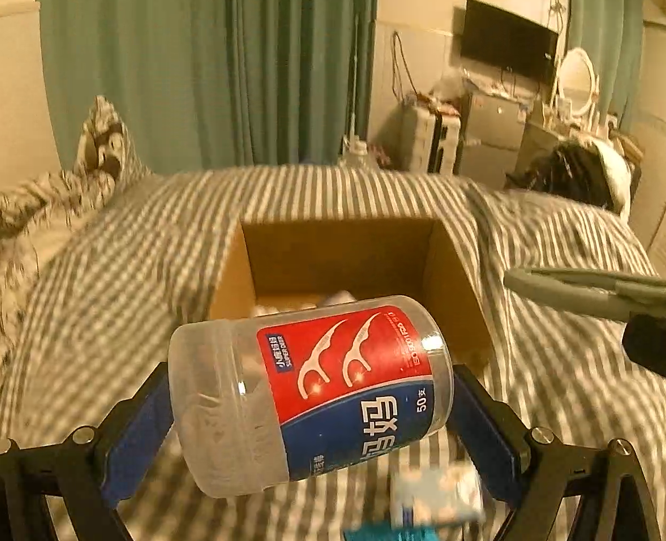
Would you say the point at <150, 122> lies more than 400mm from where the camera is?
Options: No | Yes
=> Yes
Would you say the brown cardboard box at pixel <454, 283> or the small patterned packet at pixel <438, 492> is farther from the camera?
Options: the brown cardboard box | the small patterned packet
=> the brown cardboard box
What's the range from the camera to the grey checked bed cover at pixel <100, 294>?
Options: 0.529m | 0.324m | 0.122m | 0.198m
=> 0.324m
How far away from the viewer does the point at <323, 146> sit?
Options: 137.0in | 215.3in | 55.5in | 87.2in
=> 87.2in
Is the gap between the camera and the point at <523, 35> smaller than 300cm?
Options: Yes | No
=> Yes
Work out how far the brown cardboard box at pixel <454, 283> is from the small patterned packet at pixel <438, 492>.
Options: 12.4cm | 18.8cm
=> 18.8cm
